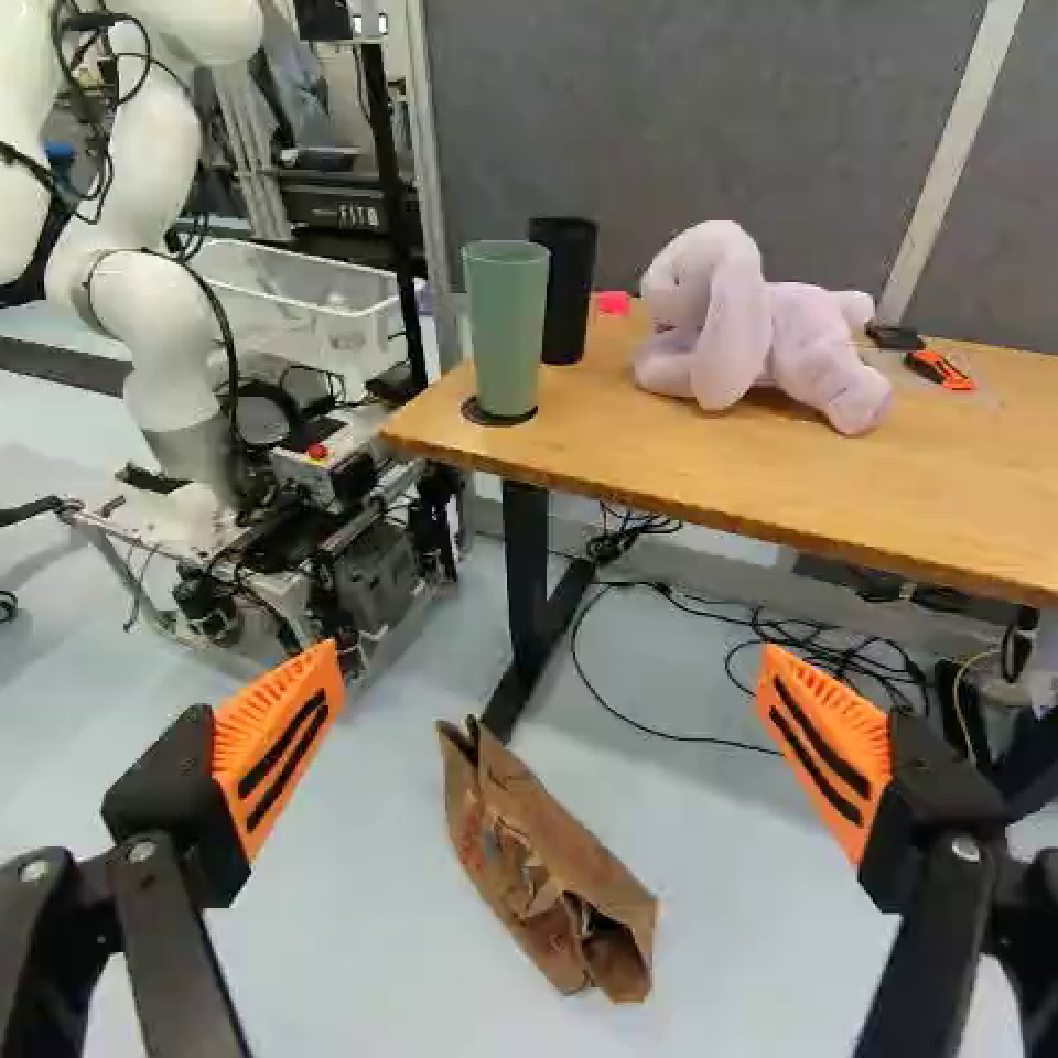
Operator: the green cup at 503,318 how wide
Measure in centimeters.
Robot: about 7.6cm
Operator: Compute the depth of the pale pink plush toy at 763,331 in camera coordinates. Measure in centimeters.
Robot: about 56.0cm
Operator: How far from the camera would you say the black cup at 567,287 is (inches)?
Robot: about 25.5in
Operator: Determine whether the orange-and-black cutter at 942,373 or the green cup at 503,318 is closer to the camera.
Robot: the green cup
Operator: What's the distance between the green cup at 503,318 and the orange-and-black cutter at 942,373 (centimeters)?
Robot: about 59.6cm
